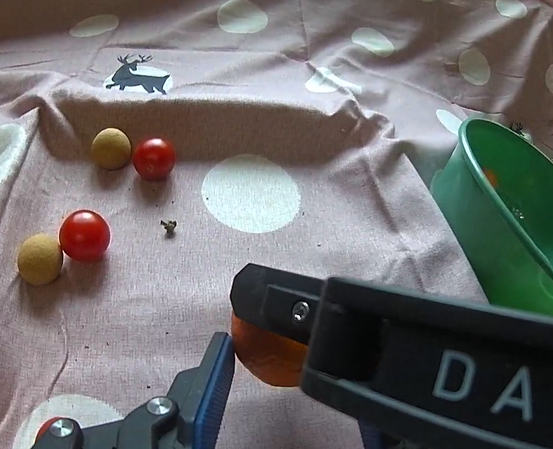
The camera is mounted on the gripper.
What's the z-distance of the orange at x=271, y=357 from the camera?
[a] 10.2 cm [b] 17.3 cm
[a]
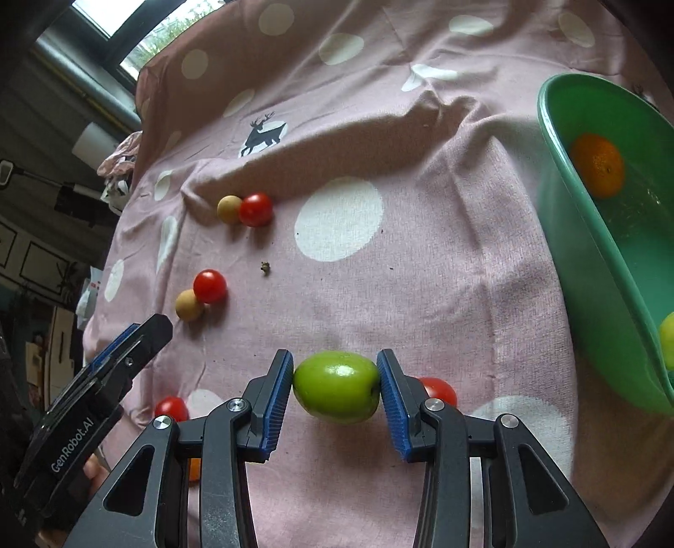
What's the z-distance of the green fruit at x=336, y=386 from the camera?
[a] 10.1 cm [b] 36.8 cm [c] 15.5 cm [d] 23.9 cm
[a]
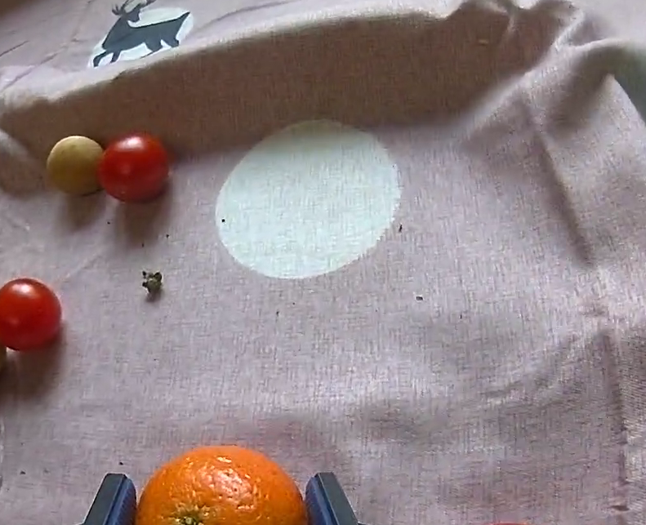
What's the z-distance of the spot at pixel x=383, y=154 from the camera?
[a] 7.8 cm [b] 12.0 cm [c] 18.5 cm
[c]
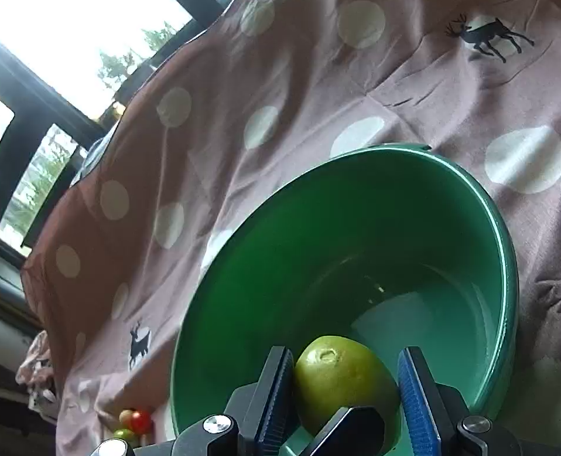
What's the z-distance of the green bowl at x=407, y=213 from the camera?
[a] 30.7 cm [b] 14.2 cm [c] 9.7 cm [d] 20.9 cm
[d]
